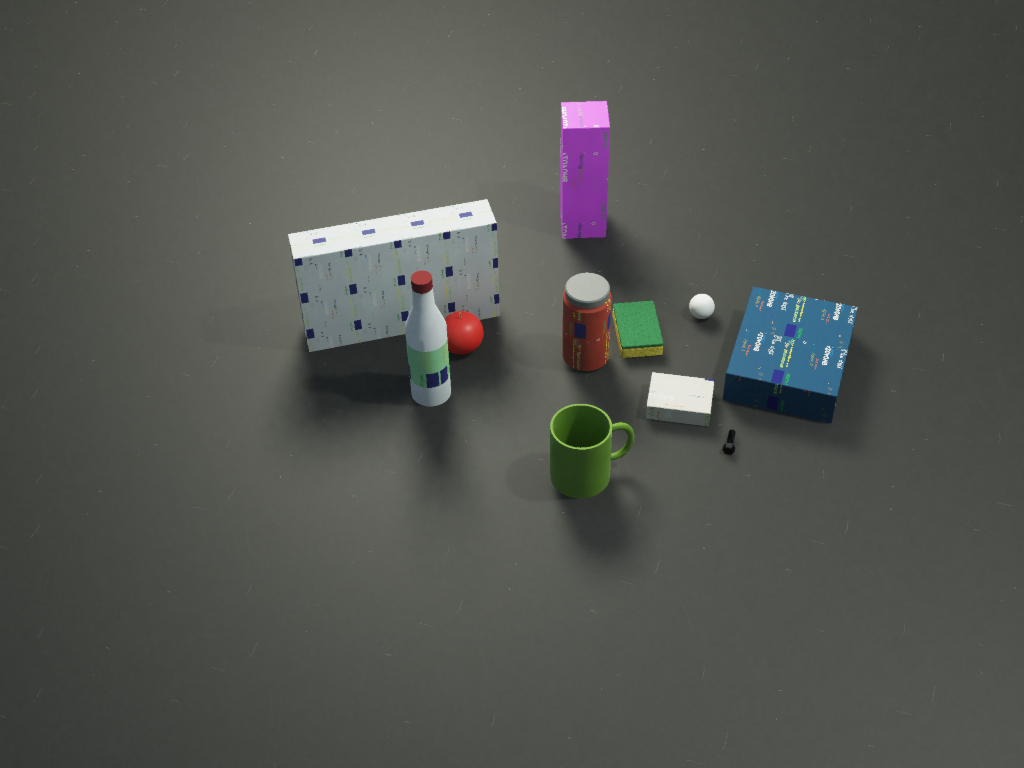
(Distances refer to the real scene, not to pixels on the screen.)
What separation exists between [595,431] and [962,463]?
0.529 meters

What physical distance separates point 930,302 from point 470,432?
77.7 cm

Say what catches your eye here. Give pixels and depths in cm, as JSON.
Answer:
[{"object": "box", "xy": [380, 264], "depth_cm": 213.3}, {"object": "bottle", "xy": [427, 345], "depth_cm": 204.5}]

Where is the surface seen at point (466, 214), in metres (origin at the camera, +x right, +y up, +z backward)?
(-0.069, 0.256, -2.149)

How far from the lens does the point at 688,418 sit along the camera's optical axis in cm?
209.2

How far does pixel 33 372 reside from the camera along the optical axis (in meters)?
2.203

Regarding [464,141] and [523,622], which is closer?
[523,622]

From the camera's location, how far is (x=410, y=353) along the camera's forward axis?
2072 millimetres

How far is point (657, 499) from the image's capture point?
6.569 feet

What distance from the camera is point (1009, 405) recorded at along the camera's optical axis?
2.115m

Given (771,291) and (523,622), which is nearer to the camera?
(523,622)

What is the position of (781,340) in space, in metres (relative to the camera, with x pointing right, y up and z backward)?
(0.404, 0.065, -2.137)

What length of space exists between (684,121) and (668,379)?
699 millimetres

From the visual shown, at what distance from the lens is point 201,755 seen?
173.5 centimetres

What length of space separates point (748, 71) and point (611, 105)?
0.946 ft

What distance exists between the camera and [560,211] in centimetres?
244.1

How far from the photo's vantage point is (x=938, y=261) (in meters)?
2.343

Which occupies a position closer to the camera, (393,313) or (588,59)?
(393,313)
